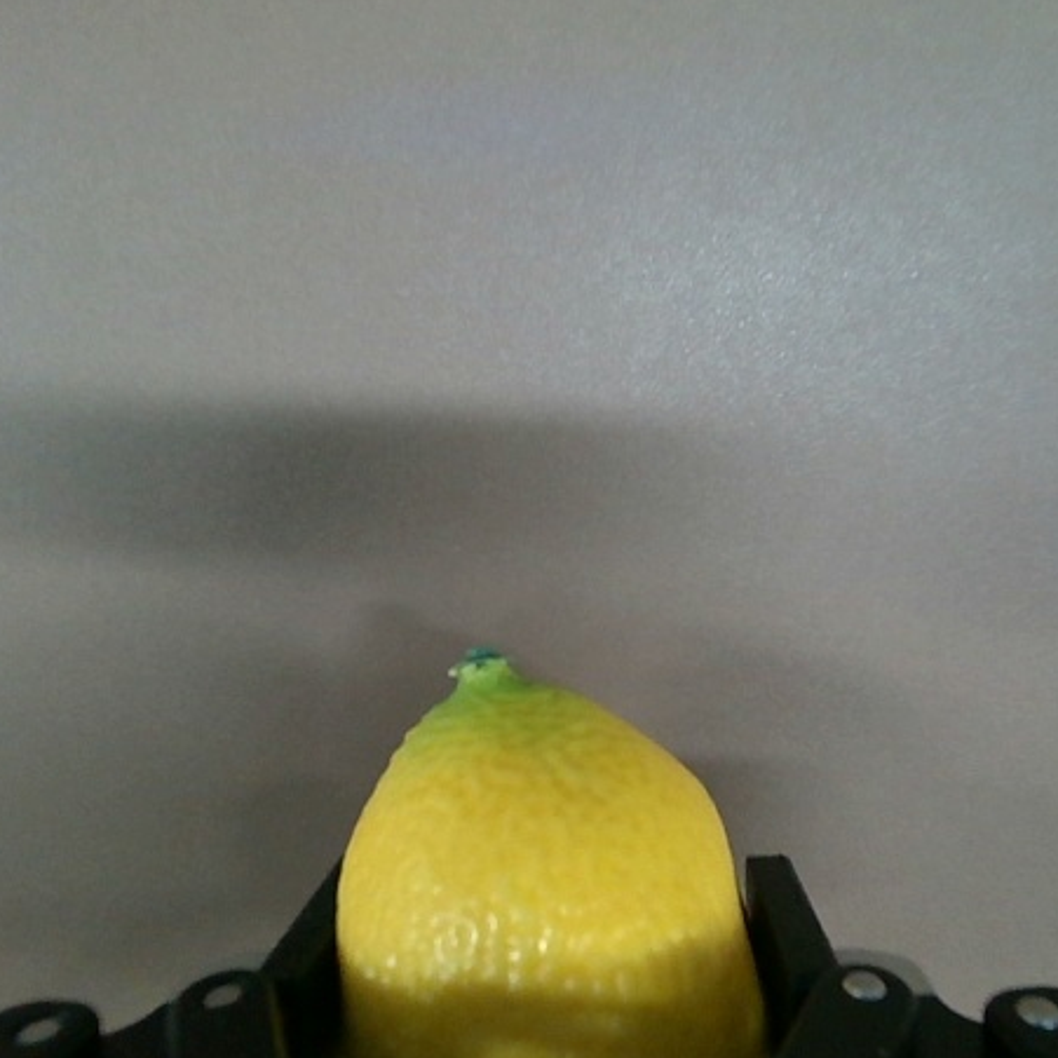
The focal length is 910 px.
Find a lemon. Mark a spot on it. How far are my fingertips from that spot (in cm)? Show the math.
Where the fingertips would meet: at (567, 888), depth ≈ 16.4 cm
Lemon: at (540, 934), depth ≈ 10.4 cm
Forward = object depth - fingertip depth = 10.4 - 16.4 = -6.0 cm
Right of the fingertips ≈ 0.1 cm
Down from the fingertips ≈ -1.6 cm
Straight-line distance = √(forward² + right² + down²) = √((-6.0)² + 0.1² + (-1.6)²) = 6.2 cm
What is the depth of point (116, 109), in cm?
17.1
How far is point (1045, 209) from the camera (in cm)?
17.9
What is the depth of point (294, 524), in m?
0.187
